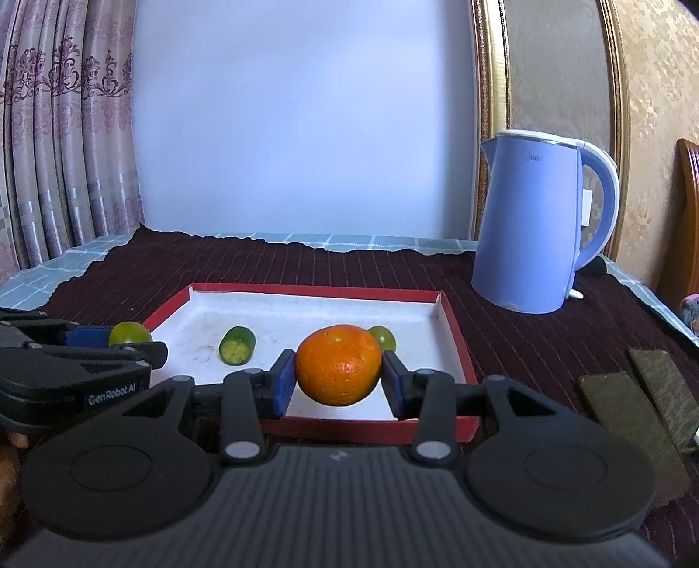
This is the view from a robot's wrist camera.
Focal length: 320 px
> Along the viewing direction, how far away is the small green fruit at pixel x=387, y=337? Answer in meters.
~0.292 m
> I want to know how far the cucumber stub at pixel x=237, y=345 is from the camera. Answer in meters.
~0.297 m
> For this image, determine the depth of pixel x=492, y=513. Answer in meters.
~0.038 m
> Estimate how far from the lens pixel x=259, y=304 is. Answer in meters.
~0.393 m
> Say whether pixel x=288, y=438 is located less than 0.13 m from the camera that shot this. (yes/no)
no
> How far does the camera sit from pixel x=147, y=216? Answer in meters.
~1.160 m
> Kindly provide the distance between pixel x=313, y=307 and the cucumber stub at pixel x=237, y=345. Answer in meters.
~0.115 m
